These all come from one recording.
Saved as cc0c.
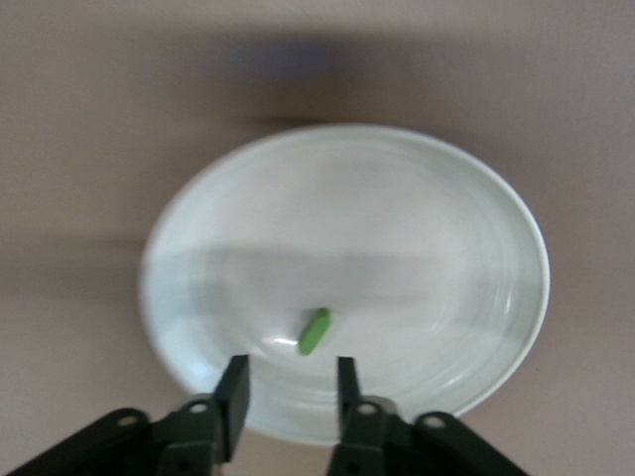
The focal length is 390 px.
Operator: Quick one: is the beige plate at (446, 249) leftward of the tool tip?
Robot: nope
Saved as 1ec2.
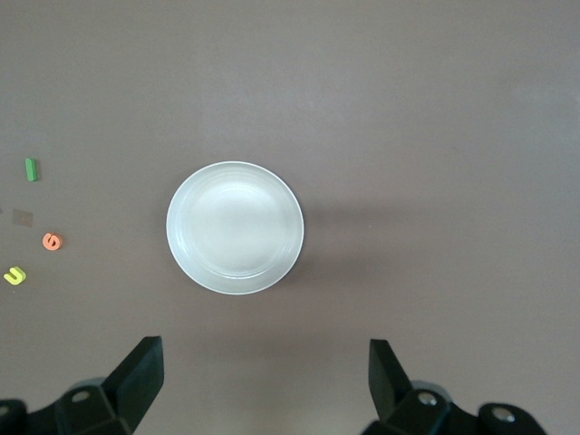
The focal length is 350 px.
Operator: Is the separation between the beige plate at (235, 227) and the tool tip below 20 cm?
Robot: nope
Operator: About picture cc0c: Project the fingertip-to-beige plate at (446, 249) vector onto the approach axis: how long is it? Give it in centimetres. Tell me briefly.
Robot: 3.4 cm from the fingertips.
